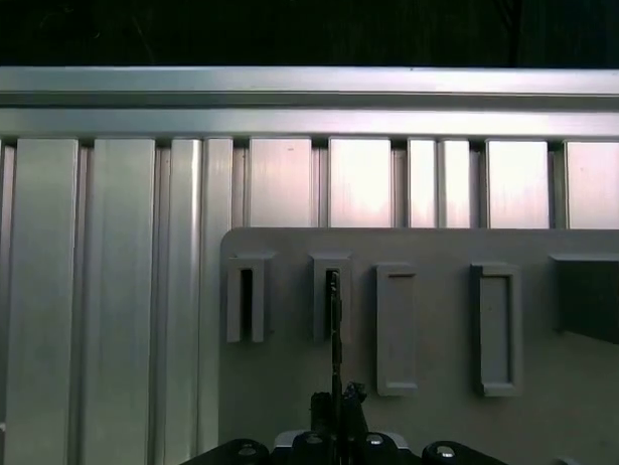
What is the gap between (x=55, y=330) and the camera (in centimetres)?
19.2

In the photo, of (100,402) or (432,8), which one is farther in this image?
(432,8)

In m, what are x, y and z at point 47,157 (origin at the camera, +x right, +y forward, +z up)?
(-0.131, 0.197, 0.038)

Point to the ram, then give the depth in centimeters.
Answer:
(334, 323), 15.8 centimeters

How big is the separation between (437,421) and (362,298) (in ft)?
0.22

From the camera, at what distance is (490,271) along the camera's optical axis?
179mm

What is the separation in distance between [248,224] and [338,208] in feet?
0.15

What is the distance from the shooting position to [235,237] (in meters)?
0.19

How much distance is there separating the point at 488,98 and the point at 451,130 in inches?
1.01

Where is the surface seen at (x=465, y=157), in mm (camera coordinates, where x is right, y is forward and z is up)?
(78, 200, 38)

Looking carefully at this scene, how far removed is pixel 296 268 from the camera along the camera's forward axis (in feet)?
0.62

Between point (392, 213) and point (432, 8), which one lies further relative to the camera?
point (432, 8)

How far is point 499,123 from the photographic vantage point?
201mm

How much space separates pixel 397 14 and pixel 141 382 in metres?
1.08

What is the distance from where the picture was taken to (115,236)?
196mm

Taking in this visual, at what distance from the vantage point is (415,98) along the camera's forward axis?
0.20 m

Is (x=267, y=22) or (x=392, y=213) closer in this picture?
(x=392, y=213)

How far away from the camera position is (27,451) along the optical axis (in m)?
0.19
